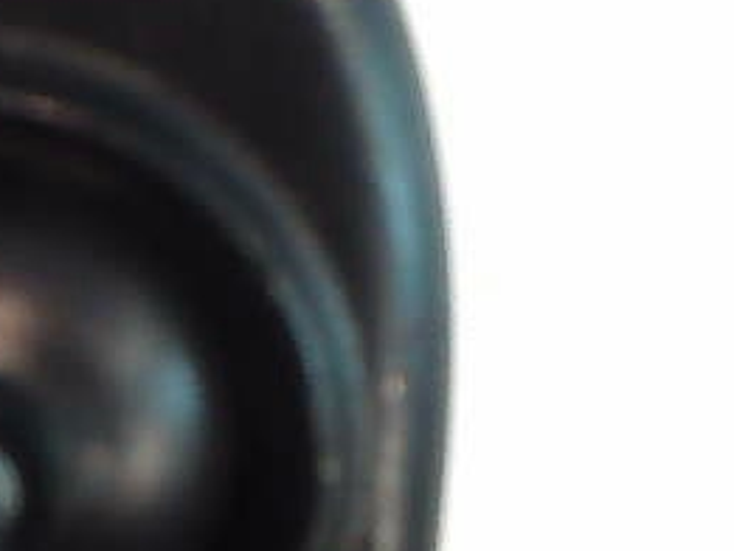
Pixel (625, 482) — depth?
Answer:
That's 9.9 centimeters.
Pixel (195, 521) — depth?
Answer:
That's 5.6 centimeters.
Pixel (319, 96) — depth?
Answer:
That's 5.3 centimeters.
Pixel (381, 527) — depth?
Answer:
That's 5.6 centimeters.
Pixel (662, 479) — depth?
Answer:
That's 9.9 centimeters.
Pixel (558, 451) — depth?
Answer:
That's 9.7 centimeters.
